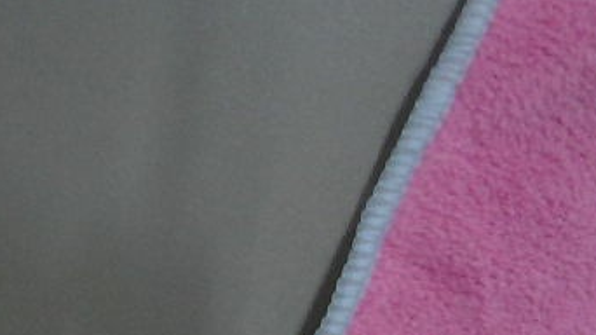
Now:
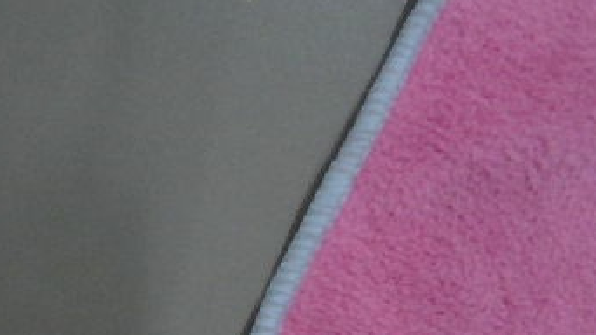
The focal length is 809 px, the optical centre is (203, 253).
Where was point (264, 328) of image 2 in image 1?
[361, 254]
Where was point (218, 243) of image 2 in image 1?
[310, 161]
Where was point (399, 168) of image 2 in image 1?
[506, 75]
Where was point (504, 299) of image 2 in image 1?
out of view
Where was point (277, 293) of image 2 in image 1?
[375, 216]
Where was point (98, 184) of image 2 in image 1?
[181, 95]
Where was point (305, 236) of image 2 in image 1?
[404, 151]
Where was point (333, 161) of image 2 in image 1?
[433, 69]
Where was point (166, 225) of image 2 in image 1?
[254, 141]
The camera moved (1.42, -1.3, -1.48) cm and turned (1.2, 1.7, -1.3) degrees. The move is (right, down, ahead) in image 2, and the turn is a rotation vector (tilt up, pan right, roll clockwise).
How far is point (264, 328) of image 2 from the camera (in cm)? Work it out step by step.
Same point in image 1: (361, 254)
Lens distortion: small
Without the rotation = (361, 254) rotated by (-1.2, -1.7, 1.3) degrees = (336, 274)
Parallax in x = 336 - 264 = 72 px
Pixels from centre = 336 - 203 = 133 px
Depth = (focal length * move right - pixels from centre * move ahead) / parallax = (809 * 1.42 - 133 * (-1.48)) / 72 = (1148.78 - (-196.84)) / 72 = 1345.62 / 72 = 18.7 cm
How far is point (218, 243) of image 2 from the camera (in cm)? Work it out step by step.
Same point in image 1: (310, 161)
Lens distortion: small
Without the rotation = (310, 161) rotated by (-1.2, -1.7, 1.3) degrees = (287, 181)
Parallax in x = 287 - 218 = 69 px
Pixels from centre = 287 - 203 = 84 px
Depth = (focal length * move right - pixels from centre * move ahead) / parallax = (809 * 1.42 - 84 * (-1.48)) / 69 = (1148.78 - (-124.32)) / 69 = 1273.1 / 69 = 18.5 cm
